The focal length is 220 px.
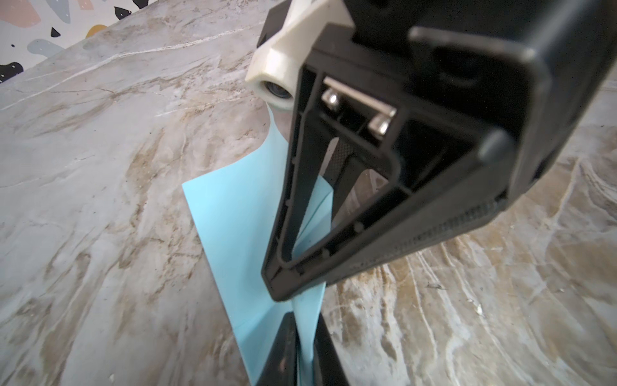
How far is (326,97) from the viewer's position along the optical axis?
2.67 inches

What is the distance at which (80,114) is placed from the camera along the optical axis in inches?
9.33

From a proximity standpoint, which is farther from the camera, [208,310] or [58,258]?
[58,258]

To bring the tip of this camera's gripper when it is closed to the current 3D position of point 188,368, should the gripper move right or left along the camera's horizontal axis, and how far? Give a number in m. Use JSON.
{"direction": "left", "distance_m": 0.057}

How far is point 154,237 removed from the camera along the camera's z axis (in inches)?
5.84

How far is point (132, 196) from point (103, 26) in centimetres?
41.7

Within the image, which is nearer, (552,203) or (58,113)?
(552,203)

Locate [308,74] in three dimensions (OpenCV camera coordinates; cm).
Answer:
(0.2, -4.1, 7.3)

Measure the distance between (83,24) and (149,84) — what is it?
0.875ft

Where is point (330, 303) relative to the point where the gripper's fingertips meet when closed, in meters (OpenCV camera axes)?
(0.015, -0.001, 0.022)

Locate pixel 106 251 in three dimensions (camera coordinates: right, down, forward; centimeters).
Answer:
(-13.5, 3.1, 14.7)

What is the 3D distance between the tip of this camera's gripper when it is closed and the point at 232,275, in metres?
0.056

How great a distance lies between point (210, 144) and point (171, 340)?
0.137 m

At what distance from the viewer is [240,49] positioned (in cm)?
26.7

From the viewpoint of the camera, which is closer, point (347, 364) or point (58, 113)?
point (347, 364)

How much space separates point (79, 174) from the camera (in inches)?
7.43

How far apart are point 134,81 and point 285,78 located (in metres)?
0.251

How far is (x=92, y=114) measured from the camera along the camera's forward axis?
23.3 cm

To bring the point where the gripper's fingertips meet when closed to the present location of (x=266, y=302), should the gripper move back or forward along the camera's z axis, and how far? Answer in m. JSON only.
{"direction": "forward", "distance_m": 0.025}

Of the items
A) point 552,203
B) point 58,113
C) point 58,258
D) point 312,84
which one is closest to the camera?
point 312,84

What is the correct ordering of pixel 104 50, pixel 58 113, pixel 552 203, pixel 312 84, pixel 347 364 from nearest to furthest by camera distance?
pixel 312 84 < pixel 347 364 < pixel 552 203 < pixel 58 113 < pixel 104 50

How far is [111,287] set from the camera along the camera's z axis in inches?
5.30

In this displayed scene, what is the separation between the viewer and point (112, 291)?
133mm

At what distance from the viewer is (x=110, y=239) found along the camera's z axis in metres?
0.152

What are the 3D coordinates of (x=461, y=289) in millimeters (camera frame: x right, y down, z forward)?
(82, 42, 112)

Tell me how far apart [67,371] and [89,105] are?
255mm

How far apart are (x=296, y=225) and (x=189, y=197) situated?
0.372ft
